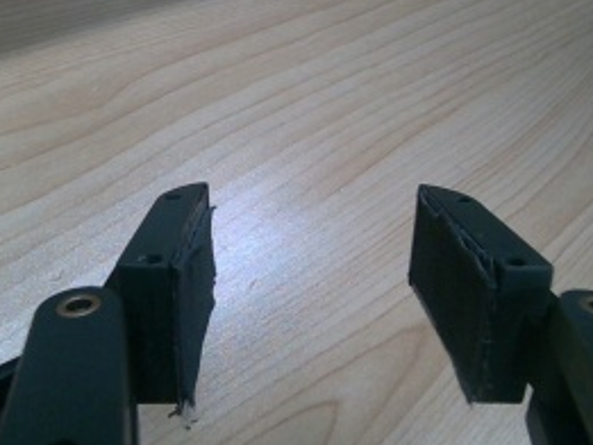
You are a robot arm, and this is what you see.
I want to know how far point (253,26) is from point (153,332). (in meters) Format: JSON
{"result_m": 0.162}
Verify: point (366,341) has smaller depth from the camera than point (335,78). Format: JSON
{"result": true}
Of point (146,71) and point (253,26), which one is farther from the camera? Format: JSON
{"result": "point (253,26)"}
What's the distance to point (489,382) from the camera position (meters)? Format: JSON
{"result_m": 0.081}
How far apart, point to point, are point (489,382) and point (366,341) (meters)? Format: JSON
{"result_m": 0.072}
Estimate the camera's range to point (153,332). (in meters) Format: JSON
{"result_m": 0.079}
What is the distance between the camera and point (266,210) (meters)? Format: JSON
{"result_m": 0.165}
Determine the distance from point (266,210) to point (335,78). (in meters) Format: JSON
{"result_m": 0.074}
